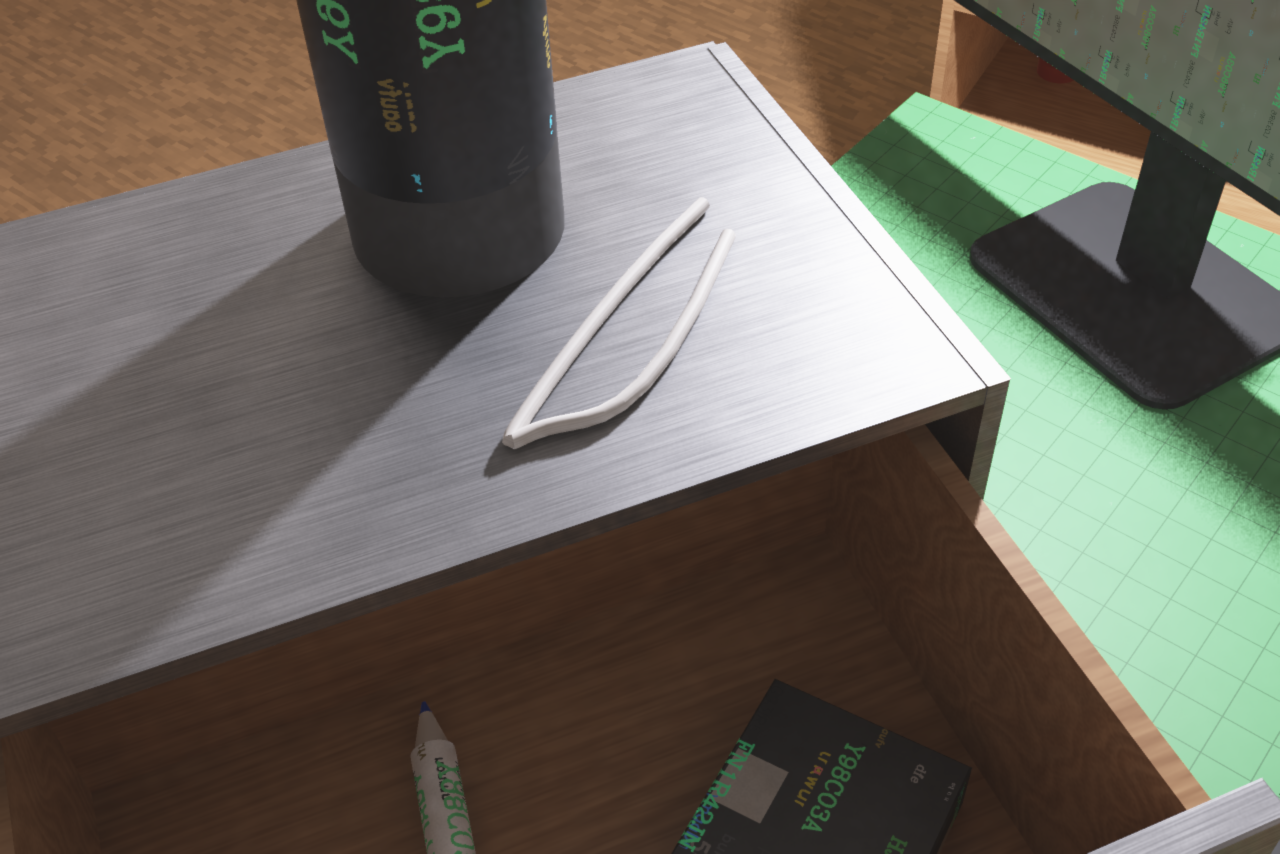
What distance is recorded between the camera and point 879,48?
2.496m

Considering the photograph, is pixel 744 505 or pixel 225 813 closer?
pixel 225 813

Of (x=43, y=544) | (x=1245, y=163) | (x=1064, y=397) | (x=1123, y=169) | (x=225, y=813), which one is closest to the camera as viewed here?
(x=43, y=544)

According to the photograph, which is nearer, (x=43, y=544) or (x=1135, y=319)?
(x=43, y=544)

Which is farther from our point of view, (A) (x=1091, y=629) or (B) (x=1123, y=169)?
(B) (x=1123, y=169)

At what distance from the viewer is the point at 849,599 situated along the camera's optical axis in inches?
22.29

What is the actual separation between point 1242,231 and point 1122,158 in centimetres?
50.2

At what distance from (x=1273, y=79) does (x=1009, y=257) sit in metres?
0.261

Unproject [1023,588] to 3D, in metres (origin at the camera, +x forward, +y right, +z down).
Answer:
(0.440, 0.117, 0.049)

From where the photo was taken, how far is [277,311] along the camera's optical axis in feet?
1.591

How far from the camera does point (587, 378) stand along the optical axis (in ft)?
1.504

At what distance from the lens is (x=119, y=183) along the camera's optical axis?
229.7cm

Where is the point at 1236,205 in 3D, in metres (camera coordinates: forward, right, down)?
(1.576, 0.655, -0.243)

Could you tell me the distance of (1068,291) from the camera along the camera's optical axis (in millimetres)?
1107

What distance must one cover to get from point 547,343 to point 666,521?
0.104m

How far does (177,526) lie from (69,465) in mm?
46

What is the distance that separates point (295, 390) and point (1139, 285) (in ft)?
2.702

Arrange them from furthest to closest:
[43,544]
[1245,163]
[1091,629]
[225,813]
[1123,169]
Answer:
[1123,169] > [1245,163] > [1091,629] > [225,813] > [43,544]

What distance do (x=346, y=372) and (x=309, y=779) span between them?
0.157 m

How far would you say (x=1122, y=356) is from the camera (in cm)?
105.7

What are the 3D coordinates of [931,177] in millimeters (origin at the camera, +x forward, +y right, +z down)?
(1225, 249, -213)

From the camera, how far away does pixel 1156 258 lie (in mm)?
1089

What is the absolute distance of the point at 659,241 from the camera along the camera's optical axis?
496 millimetres
